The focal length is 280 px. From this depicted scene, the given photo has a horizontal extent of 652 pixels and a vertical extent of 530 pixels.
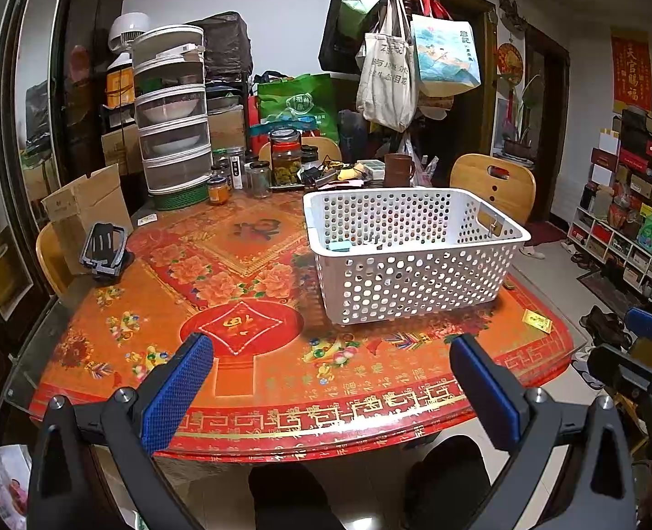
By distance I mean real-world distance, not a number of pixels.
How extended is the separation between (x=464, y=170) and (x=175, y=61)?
3.964 ft

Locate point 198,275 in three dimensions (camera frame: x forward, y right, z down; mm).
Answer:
(495, -242, 22)

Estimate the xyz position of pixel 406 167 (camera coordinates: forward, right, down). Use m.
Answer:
(0.816, 0.251, -0.304)

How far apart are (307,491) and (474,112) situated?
2600mm

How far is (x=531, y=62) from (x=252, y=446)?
3253 millimetres

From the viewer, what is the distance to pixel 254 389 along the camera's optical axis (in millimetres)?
295

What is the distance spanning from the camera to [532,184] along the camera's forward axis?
0.849 meters

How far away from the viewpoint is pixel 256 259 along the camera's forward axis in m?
0.540

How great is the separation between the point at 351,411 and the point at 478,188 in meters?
1.160

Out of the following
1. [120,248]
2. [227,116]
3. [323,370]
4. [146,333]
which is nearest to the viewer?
[323,370]

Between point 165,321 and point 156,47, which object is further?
point 156,47

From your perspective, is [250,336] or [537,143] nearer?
[250,336]

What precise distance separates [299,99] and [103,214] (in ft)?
3.476

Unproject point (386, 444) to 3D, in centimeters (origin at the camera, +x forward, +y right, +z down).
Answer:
(24.5, 6.2, 18.9)

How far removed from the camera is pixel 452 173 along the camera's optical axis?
1139mm

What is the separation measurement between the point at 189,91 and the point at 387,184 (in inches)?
27.68

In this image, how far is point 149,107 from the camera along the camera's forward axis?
24.69 inches

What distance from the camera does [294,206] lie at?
0.767 meters

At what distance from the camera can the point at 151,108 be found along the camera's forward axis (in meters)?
0.632

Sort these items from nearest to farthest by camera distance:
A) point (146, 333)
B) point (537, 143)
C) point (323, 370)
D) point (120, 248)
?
point (323, 370), point (146, 333), point (120, 248), point (537, 143)

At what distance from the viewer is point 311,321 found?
39.1 cm

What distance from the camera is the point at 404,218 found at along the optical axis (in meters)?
0.511

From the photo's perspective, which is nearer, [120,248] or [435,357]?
[435,357]
